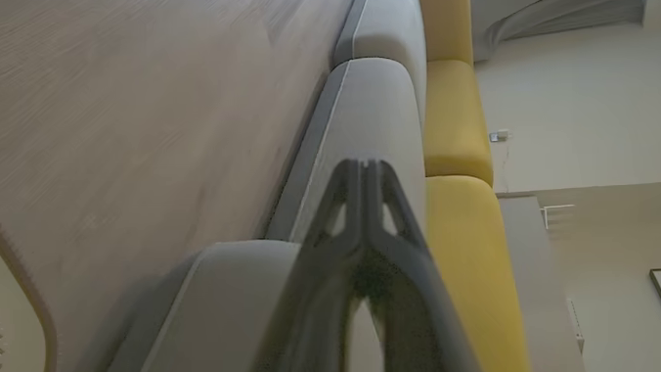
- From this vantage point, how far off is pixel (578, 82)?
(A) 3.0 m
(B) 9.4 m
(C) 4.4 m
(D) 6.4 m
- A
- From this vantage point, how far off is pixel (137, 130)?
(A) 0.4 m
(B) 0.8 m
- B
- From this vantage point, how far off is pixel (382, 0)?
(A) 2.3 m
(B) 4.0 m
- A
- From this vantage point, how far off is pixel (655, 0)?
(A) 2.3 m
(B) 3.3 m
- B
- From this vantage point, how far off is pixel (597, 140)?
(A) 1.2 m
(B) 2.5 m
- B
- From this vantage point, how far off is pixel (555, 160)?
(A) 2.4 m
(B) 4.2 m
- A
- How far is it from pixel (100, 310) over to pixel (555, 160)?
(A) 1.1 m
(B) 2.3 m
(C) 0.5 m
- B
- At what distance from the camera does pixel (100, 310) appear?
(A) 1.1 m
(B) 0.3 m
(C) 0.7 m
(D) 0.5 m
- C
